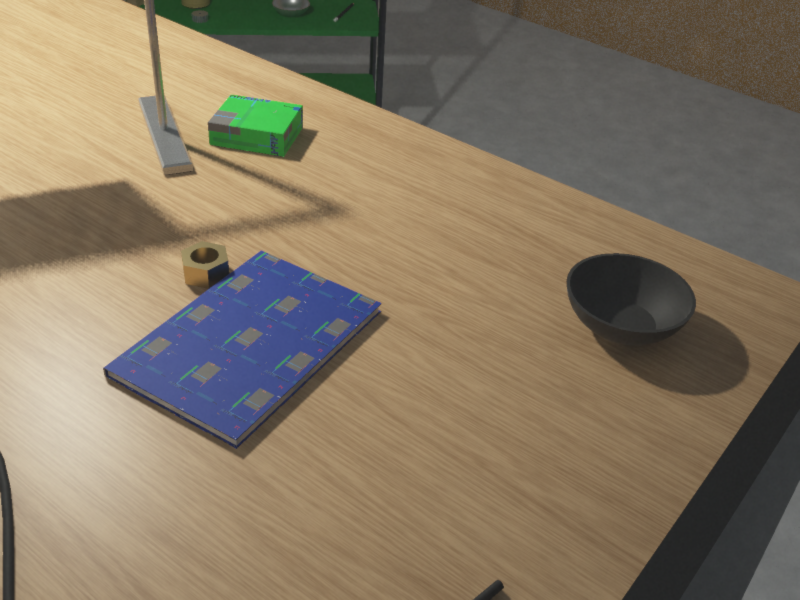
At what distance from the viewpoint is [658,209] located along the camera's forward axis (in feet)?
8.434

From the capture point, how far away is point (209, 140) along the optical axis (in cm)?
99.8

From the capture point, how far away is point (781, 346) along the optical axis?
2.589 feet

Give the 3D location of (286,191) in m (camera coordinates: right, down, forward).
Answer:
(-0.115, -0.109, 0.938)

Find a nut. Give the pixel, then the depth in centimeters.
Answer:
[205,264], 80.1 centimeters

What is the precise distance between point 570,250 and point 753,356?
195 millimetres

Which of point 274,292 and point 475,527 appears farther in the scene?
point 274,292

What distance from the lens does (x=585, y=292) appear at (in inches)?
31.94

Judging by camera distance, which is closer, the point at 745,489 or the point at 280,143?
the point at 745,489

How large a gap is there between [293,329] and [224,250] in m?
0.114

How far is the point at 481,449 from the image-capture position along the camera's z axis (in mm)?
679

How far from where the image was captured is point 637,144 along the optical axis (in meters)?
2.858

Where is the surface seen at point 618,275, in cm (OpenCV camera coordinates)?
(19.4, -2.2, 82.3)

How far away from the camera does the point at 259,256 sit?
2.731 feet

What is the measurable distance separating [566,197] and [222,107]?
383 mm

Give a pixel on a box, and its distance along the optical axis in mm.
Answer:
(256,125), 983 mm

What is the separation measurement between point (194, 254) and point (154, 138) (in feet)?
0.735

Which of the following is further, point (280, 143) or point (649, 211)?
point (649, 211)

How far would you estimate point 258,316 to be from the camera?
30.20 inches
